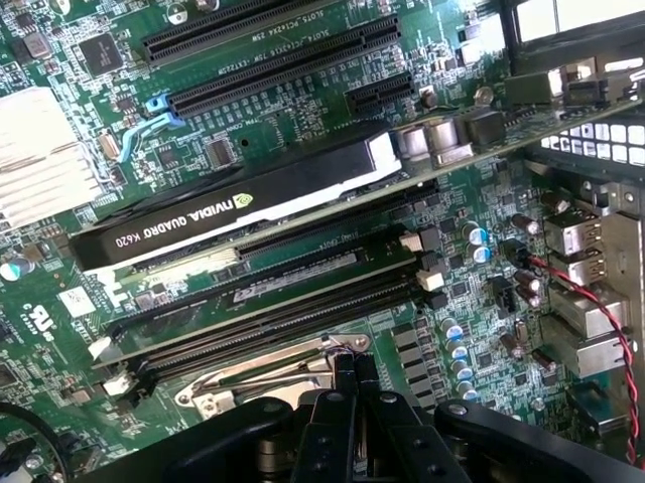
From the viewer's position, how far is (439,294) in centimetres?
17.1

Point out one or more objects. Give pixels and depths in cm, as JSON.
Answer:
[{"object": "green motherboard", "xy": [301, 39], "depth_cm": 14.9}, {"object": "black Nvidia graphics card", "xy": [232, 206], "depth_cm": 9.8}]

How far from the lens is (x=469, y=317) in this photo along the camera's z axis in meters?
0.197

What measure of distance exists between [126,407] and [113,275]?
60mm

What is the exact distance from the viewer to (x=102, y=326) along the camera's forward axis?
0.601 feet

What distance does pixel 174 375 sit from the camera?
0.620 ft

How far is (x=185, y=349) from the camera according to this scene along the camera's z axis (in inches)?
7.30

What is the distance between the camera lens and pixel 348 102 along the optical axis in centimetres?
15.3

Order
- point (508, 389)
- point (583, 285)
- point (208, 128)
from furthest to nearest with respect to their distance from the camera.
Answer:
point (508, 389) → point (583, 285) → point (208, 128)

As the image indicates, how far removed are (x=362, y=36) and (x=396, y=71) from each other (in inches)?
0.87

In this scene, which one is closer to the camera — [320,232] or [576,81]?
[576,81]

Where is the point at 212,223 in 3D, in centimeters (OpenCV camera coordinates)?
(-2.7, -0.6, 9.9)

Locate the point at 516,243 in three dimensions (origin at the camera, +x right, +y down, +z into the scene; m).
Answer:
(0.087, -0.001, 0.177)

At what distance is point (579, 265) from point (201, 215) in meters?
0.163

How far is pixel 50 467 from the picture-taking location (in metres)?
0.209

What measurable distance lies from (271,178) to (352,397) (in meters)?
0.062

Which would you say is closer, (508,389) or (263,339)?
(263,339)

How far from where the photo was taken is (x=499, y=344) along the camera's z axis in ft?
0.669
